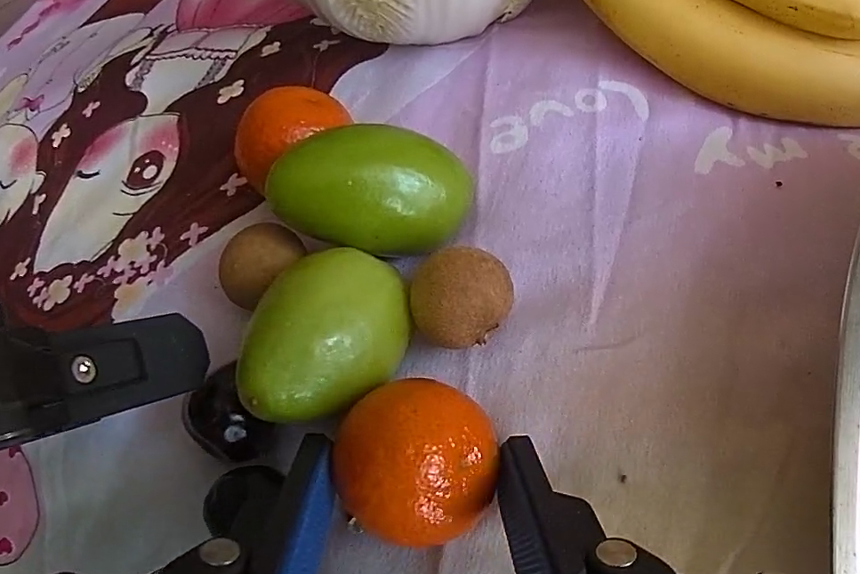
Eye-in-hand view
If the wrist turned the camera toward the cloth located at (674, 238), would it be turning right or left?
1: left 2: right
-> 2
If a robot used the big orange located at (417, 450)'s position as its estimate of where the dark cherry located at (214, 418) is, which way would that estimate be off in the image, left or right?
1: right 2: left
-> 1
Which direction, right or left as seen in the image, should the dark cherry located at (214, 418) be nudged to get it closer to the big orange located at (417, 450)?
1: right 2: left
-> 1
